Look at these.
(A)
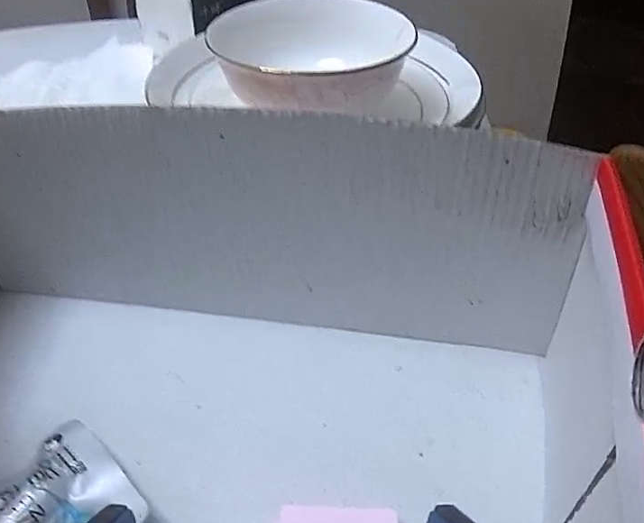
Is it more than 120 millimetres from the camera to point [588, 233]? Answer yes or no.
Yes.
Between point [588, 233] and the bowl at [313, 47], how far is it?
~216 millimetres.
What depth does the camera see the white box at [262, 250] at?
~282 millimetres.
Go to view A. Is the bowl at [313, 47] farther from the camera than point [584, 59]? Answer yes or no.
No.
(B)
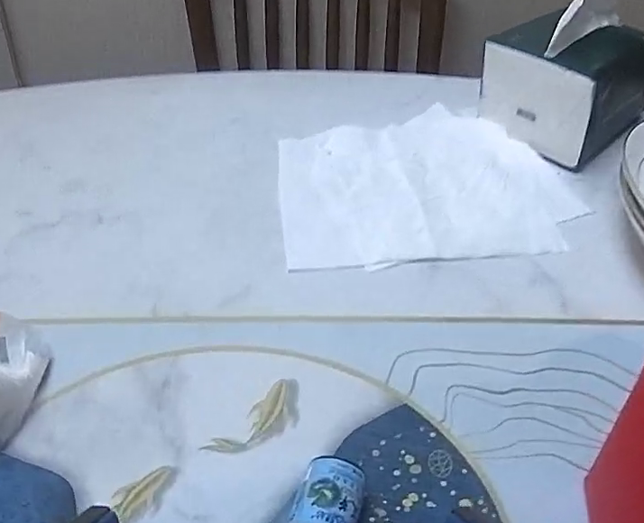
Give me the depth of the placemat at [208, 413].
~291 millimetres.
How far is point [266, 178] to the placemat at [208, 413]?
~190 millimetres.
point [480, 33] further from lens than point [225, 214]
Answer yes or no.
Yes.
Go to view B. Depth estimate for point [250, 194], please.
~422 millimetres.
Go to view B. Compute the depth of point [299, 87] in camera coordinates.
~540 millimetres.
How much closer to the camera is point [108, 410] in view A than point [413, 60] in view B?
846 millimetres.
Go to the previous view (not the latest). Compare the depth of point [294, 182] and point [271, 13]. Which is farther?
Point [271, 13].
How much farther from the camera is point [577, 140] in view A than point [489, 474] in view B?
1642 millimetres.
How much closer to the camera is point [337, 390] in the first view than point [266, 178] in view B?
157 millimetres.
